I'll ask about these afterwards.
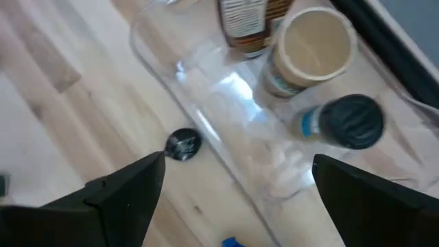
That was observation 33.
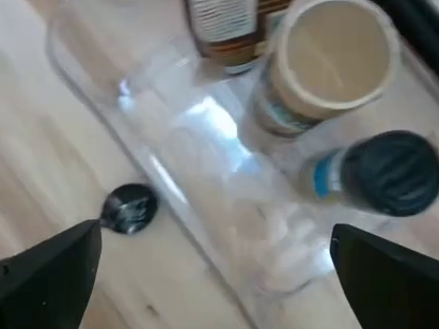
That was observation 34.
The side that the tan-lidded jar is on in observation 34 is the right.
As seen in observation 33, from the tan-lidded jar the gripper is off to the left.
